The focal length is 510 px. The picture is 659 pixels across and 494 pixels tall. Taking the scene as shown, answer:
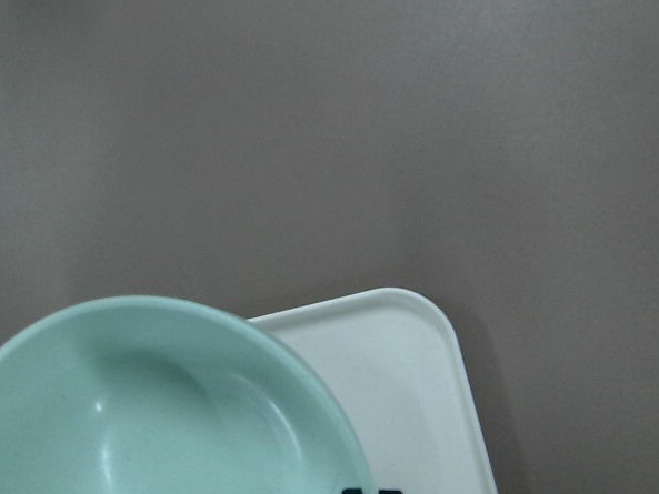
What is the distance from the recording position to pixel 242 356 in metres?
0.214

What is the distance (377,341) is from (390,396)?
3.0 cm

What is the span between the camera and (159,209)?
321 mm

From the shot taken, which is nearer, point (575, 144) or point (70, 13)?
point (575, 144)

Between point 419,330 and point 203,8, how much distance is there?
238 millimetres

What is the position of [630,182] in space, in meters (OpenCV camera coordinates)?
(0.150, -0.032, 0.256)

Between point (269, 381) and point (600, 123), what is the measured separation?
20.7 centimetres

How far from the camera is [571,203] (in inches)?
10.32

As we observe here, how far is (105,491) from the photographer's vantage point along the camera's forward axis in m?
0.199

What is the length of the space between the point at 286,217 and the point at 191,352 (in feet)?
0.371

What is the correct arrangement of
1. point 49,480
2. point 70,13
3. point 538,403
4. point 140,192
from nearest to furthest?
point 49,480
point 538,403
point 140,192
point 70,13

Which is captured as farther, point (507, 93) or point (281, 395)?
point (507, 93)

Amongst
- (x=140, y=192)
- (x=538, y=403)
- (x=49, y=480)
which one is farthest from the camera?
(x=140, y=192)

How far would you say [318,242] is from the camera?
0.964 ft

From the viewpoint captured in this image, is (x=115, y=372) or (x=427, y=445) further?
(x=427, y=445)

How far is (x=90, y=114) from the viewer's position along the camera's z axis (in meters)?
0.338

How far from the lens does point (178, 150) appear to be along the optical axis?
320 millimetres

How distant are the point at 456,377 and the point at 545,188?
10.9 cm

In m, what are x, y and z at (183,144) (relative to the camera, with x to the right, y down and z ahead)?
(-0.091, -0.064, 0.319)

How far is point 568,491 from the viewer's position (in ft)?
0.835

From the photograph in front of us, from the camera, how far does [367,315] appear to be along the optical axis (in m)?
0.282

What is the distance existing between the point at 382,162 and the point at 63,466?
0.680 ft

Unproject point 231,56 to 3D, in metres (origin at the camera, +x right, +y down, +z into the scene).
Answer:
(-0.060, -0.118, 0.315)
